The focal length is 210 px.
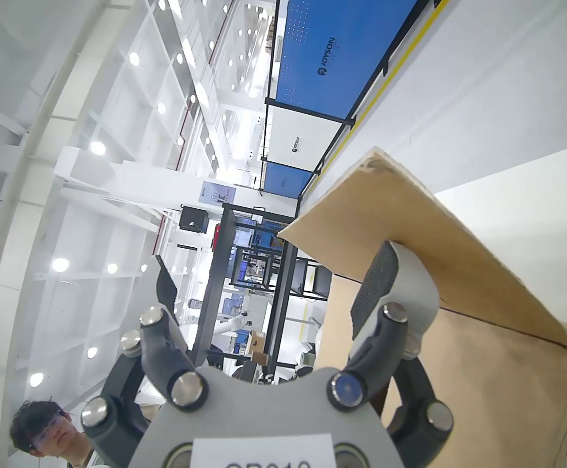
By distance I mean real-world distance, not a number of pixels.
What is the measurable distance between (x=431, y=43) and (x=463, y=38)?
1.305ft

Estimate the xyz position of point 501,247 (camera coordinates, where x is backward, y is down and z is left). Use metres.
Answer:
(-0.246, 0.019, -0.275)

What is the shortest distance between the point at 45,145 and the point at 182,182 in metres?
2.10

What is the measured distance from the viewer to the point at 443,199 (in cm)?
35.6

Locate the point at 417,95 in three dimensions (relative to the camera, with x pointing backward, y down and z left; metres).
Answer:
(-1.547, -1.036, -1.067)

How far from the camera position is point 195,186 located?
12.225 feet

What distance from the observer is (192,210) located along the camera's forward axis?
3651mm

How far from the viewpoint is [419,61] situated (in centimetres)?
158.8

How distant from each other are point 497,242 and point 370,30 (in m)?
2.33

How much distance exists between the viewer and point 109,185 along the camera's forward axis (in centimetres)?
371.6

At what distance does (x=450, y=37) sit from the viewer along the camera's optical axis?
1257 millimetres

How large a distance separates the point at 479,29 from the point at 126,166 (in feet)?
15.40

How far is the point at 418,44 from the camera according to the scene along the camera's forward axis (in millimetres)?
1614

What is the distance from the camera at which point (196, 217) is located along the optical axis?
3.66 meters

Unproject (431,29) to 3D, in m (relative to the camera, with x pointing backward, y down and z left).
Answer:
(-1.459, -1.546, -1.174)

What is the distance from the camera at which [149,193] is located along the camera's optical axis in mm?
3733
